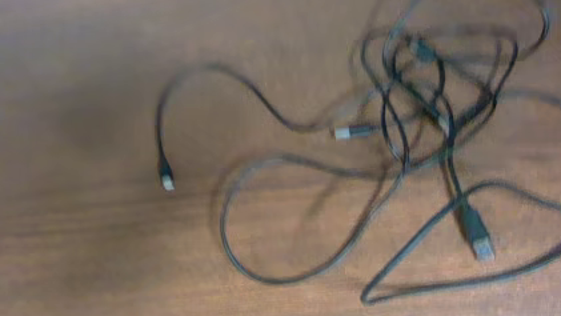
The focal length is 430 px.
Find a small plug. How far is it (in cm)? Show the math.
Location: (476, 232)
Edge pixels: (462, 205), (489, 259)
Size in pixels = √((489 − 462)² + (259 − 205)²) = 60 px
Physical size ≈ 4.3 cm
Distance from the camera = focal length × physical size / size in pixels = 430 × 4.3 / 60 = 30.8 cm
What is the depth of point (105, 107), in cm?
44.2
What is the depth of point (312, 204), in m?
0.361
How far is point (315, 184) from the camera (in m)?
0.367
